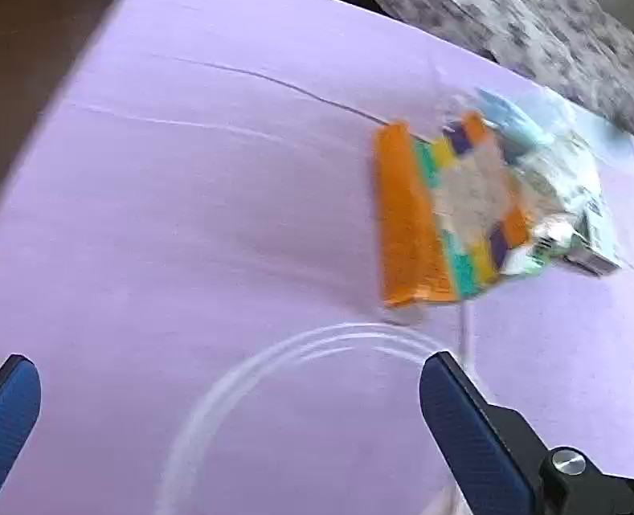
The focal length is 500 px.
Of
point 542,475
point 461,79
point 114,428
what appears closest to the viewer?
point 542,475

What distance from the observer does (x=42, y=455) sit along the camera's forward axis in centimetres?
14.6

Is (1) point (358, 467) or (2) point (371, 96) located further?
(2) point (371, 96)

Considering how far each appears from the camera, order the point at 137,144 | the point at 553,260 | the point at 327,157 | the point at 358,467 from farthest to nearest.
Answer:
the point at 553,260 > the point at 327,157 > the point at 137,144 > the point at 358,467

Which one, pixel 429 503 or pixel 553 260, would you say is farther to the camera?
pixel 553 260

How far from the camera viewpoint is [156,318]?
7.32 inches

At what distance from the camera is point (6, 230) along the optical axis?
0.18 metres

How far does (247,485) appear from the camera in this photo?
0.17 m

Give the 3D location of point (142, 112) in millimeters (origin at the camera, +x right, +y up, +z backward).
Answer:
(-87, 74, -232)

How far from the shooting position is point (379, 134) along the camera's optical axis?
26.7cm

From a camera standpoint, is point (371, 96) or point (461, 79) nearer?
point (371, 96)

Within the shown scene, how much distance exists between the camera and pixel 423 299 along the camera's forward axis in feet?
0.71

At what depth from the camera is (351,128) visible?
0.28 metres

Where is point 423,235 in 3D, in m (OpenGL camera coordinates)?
(0.050, 0.010, -0.228)

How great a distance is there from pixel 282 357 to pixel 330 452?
43 millimetres

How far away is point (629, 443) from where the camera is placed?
0.794ft

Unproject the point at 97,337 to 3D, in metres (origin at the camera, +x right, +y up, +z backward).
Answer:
(-0.082, -0.031, -0.173)

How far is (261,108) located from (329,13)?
0.417ft

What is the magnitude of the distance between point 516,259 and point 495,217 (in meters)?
0.03

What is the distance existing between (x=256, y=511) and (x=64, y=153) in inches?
6.97

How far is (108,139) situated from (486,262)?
185mm

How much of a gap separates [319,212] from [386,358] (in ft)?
0.25

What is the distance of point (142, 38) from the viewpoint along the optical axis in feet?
0.85
